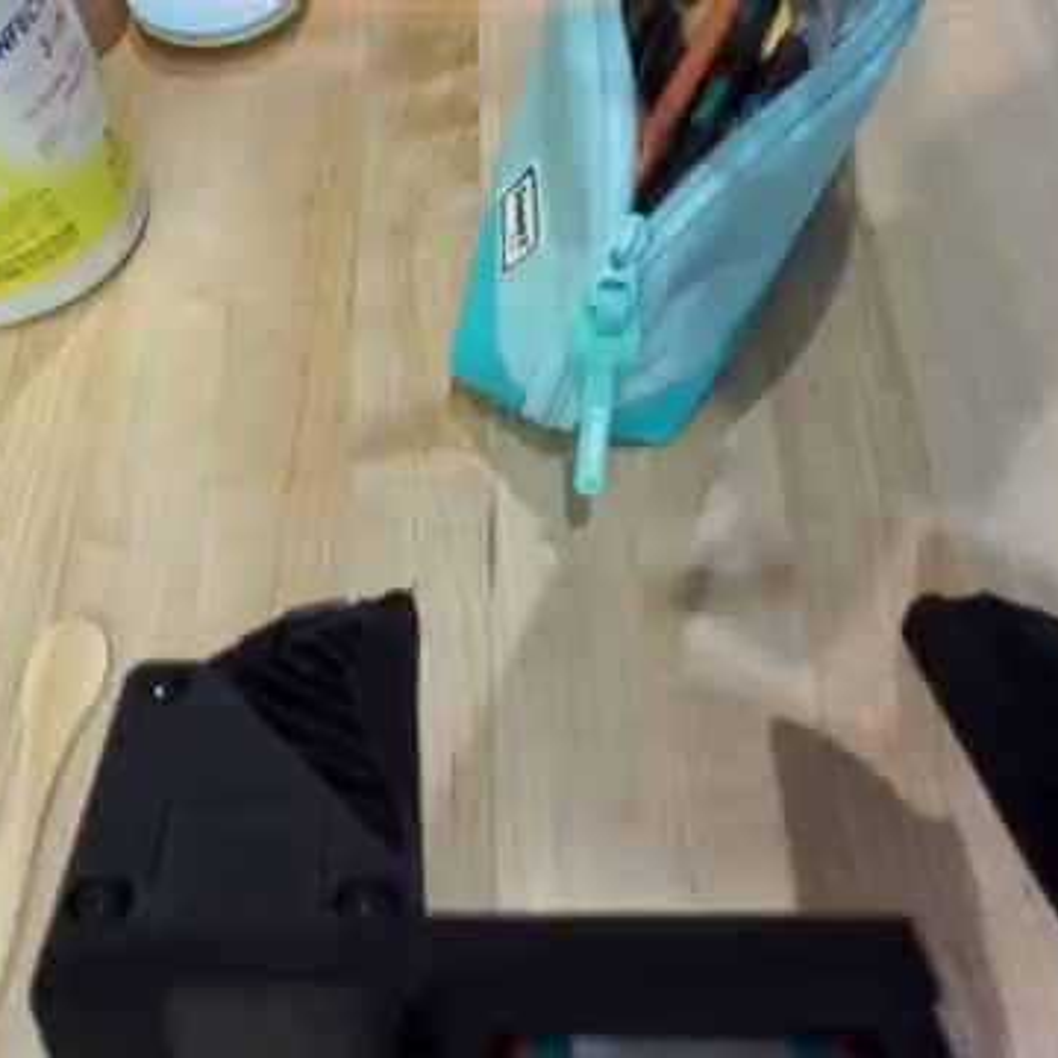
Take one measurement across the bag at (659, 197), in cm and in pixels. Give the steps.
Real size: about 9.5 cm
Edge pixels: (515, 120), (779, 262)
Size in pixels = sqrt((779 - 515)^2 + (262 - 120)^2) = 300 px
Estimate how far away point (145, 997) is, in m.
0.128
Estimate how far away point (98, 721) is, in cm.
31.6
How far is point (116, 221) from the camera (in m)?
0.385
